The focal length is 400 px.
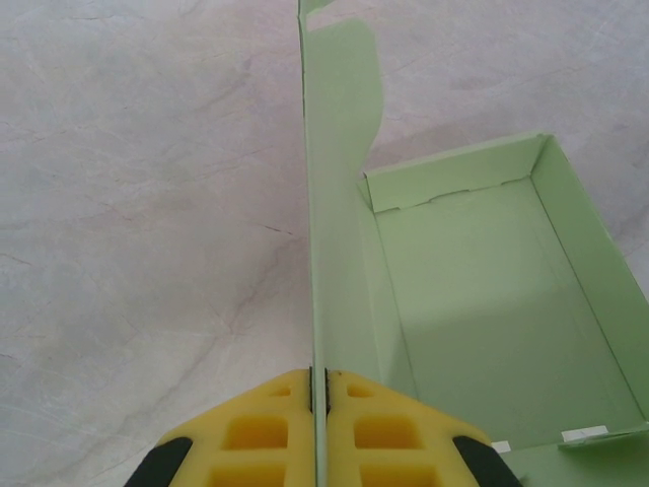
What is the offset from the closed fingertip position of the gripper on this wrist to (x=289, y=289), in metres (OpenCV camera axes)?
(-0.019, -0.008, 0.149)

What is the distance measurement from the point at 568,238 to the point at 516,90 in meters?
0.140

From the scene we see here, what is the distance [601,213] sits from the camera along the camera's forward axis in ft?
0.902

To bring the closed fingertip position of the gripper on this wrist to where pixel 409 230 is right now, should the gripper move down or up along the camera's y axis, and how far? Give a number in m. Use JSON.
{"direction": "up", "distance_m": 0.044}

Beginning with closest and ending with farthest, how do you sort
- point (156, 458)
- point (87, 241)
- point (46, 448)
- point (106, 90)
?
point (156, 458) < point (46, 448) < point (87, 241) < point (106, 90)

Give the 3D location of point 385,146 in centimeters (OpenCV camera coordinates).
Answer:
(4.7, -6.9, 28.2)

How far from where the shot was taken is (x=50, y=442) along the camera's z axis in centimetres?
20.5

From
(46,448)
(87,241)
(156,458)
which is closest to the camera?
(156,458)

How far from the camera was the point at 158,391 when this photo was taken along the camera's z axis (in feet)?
0.713

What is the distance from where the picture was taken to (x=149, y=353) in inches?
8.81

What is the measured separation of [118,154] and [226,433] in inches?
9.86

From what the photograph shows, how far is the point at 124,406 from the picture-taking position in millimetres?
214

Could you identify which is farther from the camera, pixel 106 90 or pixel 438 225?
pixel 106 90

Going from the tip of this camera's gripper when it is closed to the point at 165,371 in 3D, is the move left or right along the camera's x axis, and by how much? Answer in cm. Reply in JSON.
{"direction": "left", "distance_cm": 8.6}

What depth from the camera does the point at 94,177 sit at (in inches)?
10.21

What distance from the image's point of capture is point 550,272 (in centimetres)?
23.7

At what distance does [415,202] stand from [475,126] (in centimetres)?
8.7

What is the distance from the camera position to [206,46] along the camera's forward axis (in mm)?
303

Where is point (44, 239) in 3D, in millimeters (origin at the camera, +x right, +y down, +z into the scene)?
(-169, -3, 242)

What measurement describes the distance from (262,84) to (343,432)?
0.908ft

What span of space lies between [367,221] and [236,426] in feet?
0.663

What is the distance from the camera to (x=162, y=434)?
0.689 ft

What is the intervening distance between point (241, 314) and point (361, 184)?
10.6cm

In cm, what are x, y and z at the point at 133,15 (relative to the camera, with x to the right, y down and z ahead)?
(-14.6, -18.0, 30.9)

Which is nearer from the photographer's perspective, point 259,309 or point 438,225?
point 259,309

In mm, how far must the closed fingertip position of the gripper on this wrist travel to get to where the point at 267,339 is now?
143
